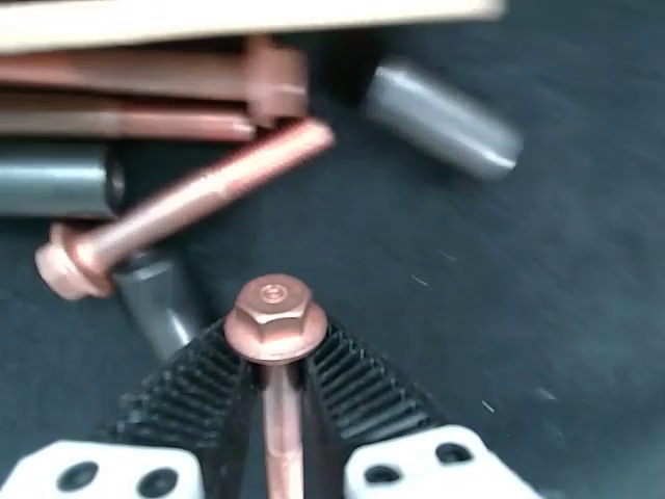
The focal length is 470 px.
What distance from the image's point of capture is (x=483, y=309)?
0.150 metres

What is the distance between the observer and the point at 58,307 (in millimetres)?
138

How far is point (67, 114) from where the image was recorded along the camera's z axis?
10.9 cm

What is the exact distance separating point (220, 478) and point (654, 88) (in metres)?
0.144

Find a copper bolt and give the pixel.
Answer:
(272, 313)

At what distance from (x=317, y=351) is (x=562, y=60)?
0.098 m

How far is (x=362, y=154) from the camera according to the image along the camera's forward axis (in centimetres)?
12.7

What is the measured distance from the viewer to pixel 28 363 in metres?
0.145

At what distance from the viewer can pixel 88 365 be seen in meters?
0.146

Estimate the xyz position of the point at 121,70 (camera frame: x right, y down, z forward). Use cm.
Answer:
(-4.5, -3.8, 10.5)

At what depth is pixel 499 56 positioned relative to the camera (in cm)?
12.2

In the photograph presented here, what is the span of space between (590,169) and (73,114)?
0.447ft

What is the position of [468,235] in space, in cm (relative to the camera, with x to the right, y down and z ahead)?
(4.3, -0.2, 13.9)

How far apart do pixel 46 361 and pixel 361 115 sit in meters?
0.119

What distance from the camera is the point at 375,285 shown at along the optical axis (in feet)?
0.469
